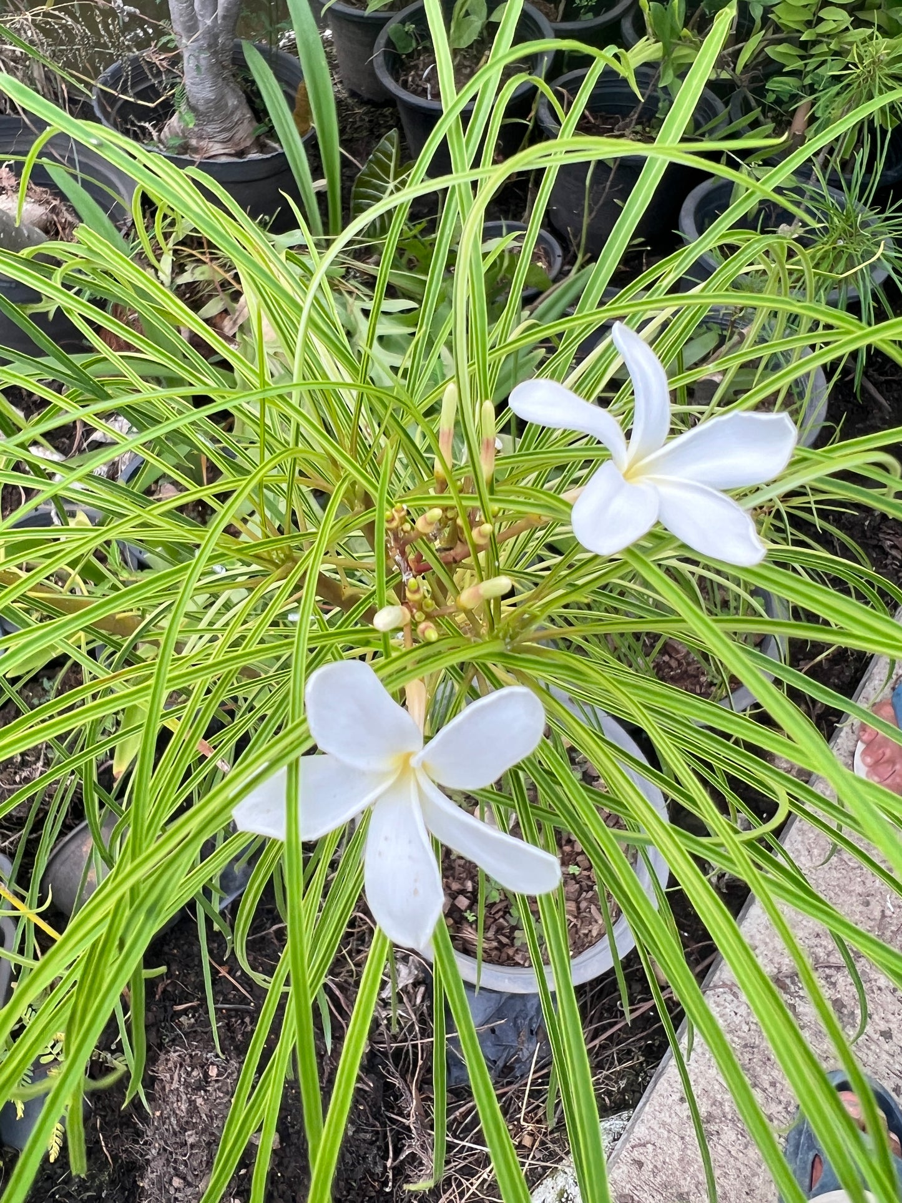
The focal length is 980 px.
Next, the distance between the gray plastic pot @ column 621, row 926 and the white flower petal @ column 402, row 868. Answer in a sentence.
The segment joining the gray plastic pot @ column 621, row 926 and the white flower petal @ column 402, row 868 has a length of 13.2 in.
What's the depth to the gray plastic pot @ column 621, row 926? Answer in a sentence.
The depth of the gray plastic pot @ column 621, row 926 is 22.4 in.
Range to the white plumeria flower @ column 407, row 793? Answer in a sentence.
From the look of it, the white plumeria flower @ column 407, row 793 is 11.1 in from the camera.
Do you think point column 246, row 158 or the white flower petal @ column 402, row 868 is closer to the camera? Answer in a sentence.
Out of point column 246, row 158 and the white flower petal @ column 402, row 868, closest to the camera is the white flower petal @ column 402, row 868.
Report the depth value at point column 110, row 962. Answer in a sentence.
From the look of it, point column 110, row 962 is 11.2 in from the camera.
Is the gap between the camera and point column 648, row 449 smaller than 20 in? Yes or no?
yes
